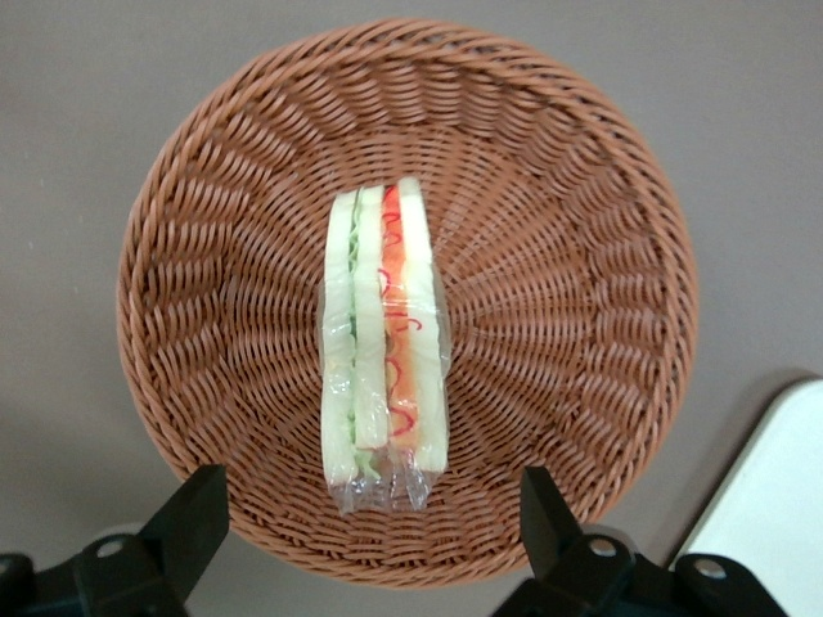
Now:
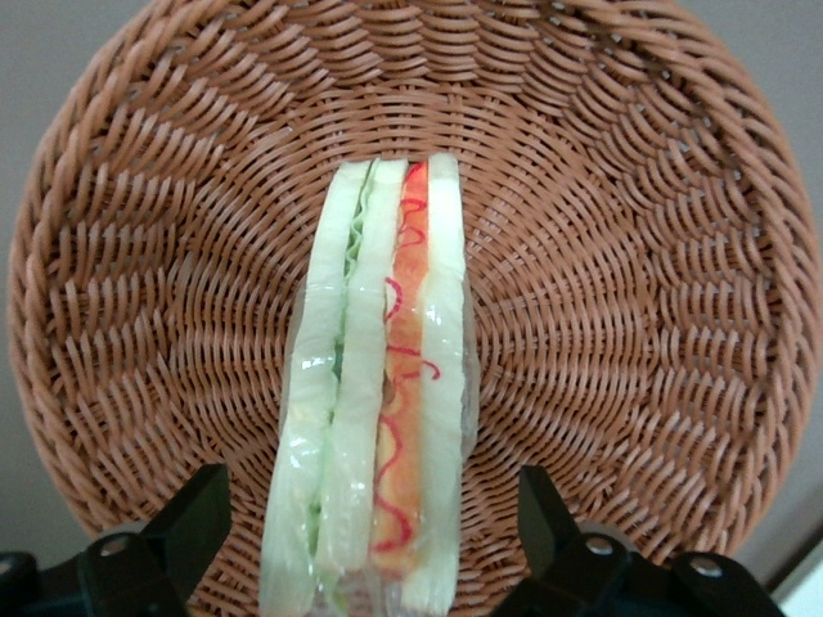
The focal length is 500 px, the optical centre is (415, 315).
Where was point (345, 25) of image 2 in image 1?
[326, 99]
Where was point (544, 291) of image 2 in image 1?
[499, 265]
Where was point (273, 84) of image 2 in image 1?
[280, 145]
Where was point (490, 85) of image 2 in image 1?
[436, 122]
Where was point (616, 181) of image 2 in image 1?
[540, 177]
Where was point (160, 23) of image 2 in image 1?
[204, 121]
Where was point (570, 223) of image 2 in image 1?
[510, 212]
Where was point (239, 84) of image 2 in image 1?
[257, 149]
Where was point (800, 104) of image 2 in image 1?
[670, 101]
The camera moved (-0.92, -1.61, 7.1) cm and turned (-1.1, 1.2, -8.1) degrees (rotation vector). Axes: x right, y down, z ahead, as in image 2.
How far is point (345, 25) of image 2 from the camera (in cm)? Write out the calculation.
Same point in image 1: (326, 99)
Lens distortion: small
Corrected for the turn = (326, 99) rotated by (1.1, -1.2, 8.1) degrees = (347, 75)
Parallax in y = 75 − 25 = 50 px
Pixels from centre = 75 − 315 = -240 px
Depth = (focal length × move down − pixels from centre × move ahead) ÷ parallax = (500 × (-1.61) − (-240) × 7.1) ÷ 50 = (-805 − (-1704)) ÷ 50 = 899 ÷ 50 = 18.0 cm
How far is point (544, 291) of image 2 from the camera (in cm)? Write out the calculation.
Same point in image 1: (499, 265)
Lens distortion: small
Corrected for the turn = (499, 265) rotated by (1.1, -1.2, 8.1) degrees = (495, 267)
Parallax in x = 495 − 544 = -49 px
Pixels from centre = 495 − 415 = 80 px
Depth = (focal length × move right − pixels from centre × move ahead) ÷ parallax = (500 × (-0.92) − 80 × 7.1) ÷ (-49) = (-460 − 568) ÷ (-49) = -1028 ÷ (-49) = 21.0 cm
